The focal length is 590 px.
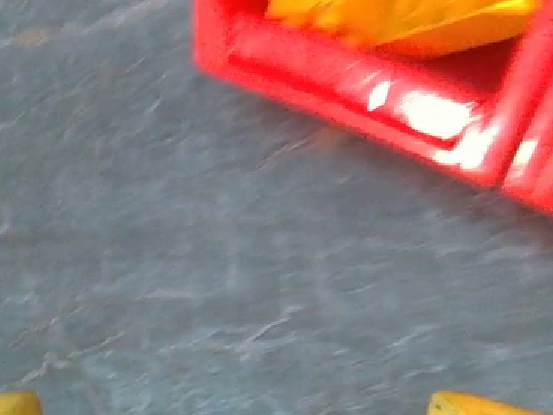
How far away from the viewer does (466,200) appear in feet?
0.722

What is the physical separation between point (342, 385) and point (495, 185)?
0.287ft

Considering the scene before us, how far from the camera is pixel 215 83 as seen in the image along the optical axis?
0.257 metres

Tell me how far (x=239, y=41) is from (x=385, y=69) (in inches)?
2.21

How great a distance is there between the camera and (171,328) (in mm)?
234

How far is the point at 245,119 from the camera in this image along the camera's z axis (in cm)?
25.0

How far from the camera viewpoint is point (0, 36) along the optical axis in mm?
296

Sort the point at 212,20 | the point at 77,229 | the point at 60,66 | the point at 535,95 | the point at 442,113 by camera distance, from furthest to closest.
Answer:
the point at 60,66 > the point at 77,229 > the point at 212,20 > the point at 442,113 > the point at 535,95

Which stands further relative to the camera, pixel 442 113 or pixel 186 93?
pixel 186 93

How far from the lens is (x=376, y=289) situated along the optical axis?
0.219 meters

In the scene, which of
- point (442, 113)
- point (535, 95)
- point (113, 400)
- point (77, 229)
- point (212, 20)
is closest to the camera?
point (535, 95)

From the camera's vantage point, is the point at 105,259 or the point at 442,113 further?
the point at 105,259

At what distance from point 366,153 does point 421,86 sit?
49 mm

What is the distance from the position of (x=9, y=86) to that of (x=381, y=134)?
193 mm

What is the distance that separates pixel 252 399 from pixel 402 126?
113mm

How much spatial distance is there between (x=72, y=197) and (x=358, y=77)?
0.462 ft

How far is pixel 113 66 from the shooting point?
27.3 centimetres

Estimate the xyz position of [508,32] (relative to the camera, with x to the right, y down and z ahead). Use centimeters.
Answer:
(7.9, -6.0, 20.4)

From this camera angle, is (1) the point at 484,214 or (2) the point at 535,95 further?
(1) the point at 484,214

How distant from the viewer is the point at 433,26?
210 mm

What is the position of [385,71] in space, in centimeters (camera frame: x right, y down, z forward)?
(3.5, -4.4, 19.2)

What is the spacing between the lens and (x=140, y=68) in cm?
26.9

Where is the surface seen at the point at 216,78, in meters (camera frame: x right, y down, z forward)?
(-0.027, -0.057, 0.258)
